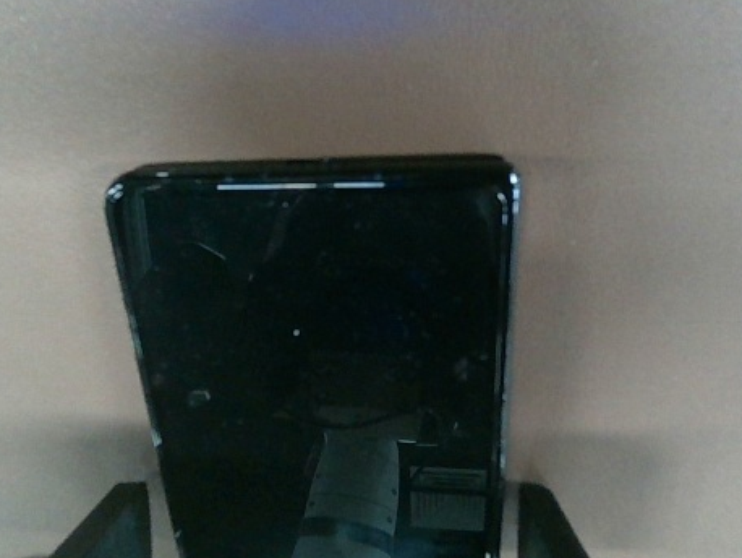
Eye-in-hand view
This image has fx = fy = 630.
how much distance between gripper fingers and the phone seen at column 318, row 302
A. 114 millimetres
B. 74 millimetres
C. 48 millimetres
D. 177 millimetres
B. 74 millimetres

